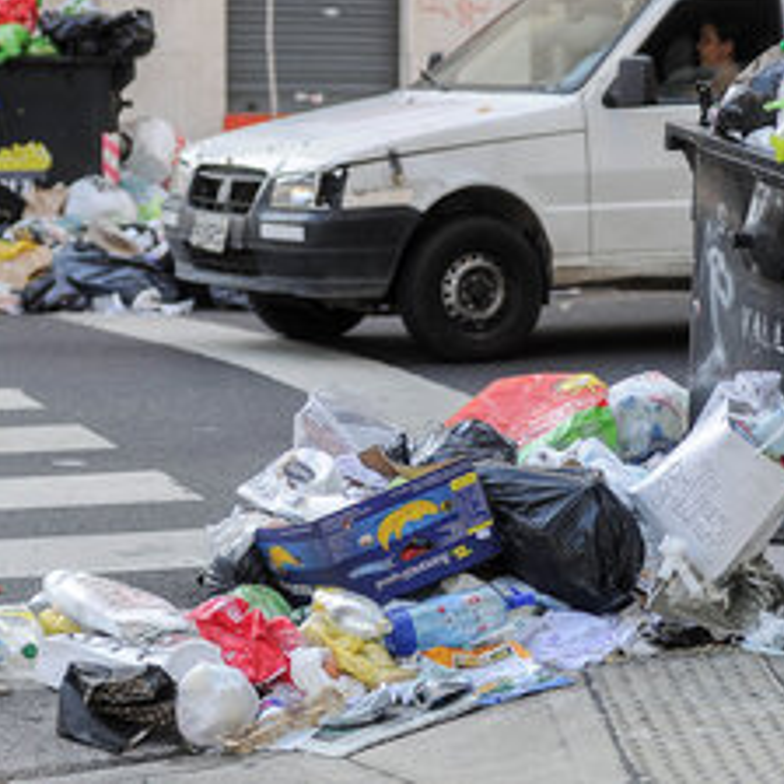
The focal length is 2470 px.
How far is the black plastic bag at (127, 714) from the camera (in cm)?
570.3
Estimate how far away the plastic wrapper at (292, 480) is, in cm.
698.4
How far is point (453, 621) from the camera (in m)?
6.30
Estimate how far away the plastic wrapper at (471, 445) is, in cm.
720.5
